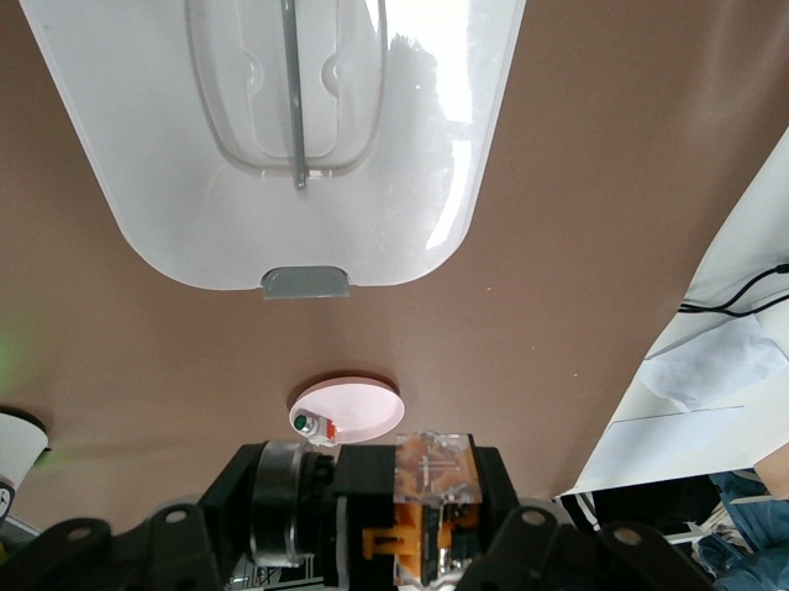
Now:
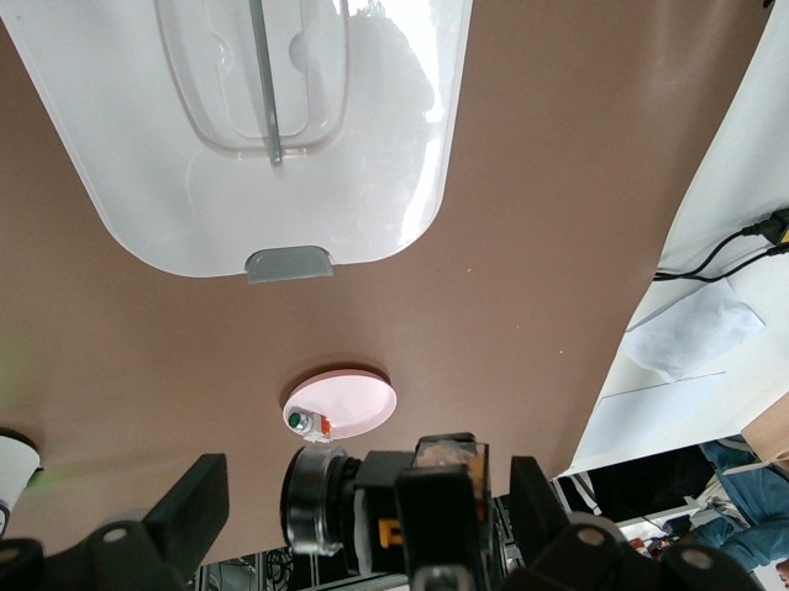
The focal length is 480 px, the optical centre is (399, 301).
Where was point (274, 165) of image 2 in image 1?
[298, 186]
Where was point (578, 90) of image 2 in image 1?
[618, 117]
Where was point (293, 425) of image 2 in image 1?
[298, 427]
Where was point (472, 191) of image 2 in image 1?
[499, 211]
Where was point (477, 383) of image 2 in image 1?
[487, 399]
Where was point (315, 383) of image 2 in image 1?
[324, 388]
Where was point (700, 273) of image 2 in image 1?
[729, 307]
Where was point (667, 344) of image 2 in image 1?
[686, 375]
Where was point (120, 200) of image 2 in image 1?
[138, 211]
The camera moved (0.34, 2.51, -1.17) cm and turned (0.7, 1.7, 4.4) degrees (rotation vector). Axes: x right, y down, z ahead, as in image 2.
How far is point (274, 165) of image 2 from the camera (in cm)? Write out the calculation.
In image 1: (298, 186)
Lens distortion: small
With the camera's turn undone = (298, 186) rotated by (-0.7, -1.7, -4.4) degrees = (275, 200)
Parallax in y = 200 - 165 = 35 px
Pixels from centre = 200 - 301 = -101 px
Depth = (focal length * move down - pixels from centre * move ahead) / parallax = (480 * 2.51 - (-101) * (-1.17)) / 35 = (1204.8 - 118.17) / 35 = 1086.63 / 35 = 31.0 cm
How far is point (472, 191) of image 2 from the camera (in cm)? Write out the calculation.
In image 1: (499, 211)
Lens distortion: small
With the camera's turn undone = (499, 211) rotated by (-0.7, -1.7, -4.4) degrees = (477, 211)
Parallax in y = 211 - 191 = 20 px
Pixels from centre = 211 - 301 = -90 px
Depth = (focal length * move down - pixels from centre * move ahead) / parallax = (480 * 2.51 - (-90) * (-1.17)) / 20 = (1204.8 - 105.3) / 20 = 1099.5 / 20 = 55.0 cm
